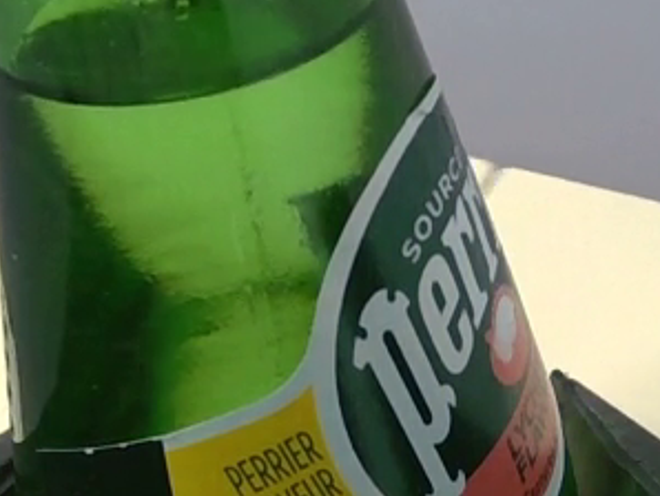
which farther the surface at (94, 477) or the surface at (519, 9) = The surface at (519, 9)
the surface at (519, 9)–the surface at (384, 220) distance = 344 mm
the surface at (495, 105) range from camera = 439 mm
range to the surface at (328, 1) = 79 mm
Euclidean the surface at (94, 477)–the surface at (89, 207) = 25 mm
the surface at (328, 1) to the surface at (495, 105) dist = 372 mm
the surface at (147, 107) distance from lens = 75 mm
